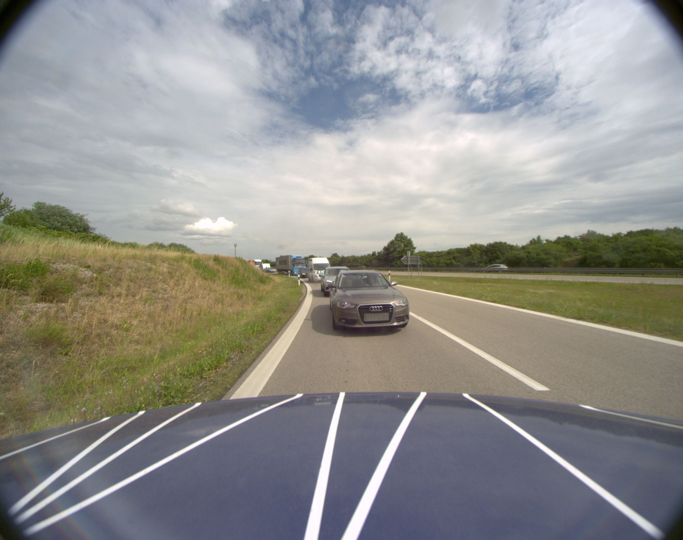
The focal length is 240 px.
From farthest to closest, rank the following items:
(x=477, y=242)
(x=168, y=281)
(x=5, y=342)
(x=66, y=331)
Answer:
1. (x=477, y=242)
2. (x=168, y=281)
3. (x=66, y=331)
4. (x=5, y=342)

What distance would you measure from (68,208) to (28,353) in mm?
72886

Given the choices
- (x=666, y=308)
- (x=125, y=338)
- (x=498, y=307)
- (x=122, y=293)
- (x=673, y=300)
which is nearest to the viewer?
(x=125, y=338)

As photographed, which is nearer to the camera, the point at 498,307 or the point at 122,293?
the point at 122,293

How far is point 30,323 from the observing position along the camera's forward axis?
500 centimetres

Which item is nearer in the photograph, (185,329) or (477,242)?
(185,329)

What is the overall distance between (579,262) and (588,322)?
171 ft

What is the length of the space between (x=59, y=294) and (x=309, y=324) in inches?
242

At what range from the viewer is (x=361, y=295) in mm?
6115

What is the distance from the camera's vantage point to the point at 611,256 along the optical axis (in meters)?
39.5

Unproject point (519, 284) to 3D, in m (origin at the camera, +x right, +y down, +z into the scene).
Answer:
(16.08, 1.04, 21.82)

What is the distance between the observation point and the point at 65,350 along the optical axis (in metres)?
4.77

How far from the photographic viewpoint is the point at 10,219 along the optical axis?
113 feet

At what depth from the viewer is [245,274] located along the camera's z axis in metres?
22.4

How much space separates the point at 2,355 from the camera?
4.12 m

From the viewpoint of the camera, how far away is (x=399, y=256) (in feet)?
259

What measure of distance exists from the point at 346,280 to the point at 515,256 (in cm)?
5590

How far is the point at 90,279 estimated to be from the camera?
7249 mm

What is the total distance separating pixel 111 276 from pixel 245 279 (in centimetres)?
1000

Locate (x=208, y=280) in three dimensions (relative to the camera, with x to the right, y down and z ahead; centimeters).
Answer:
(-743, 43, 1322)

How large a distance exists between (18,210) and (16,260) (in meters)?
51.7

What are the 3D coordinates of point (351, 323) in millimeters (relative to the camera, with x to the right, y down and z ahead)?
(180, 1075, 5104)
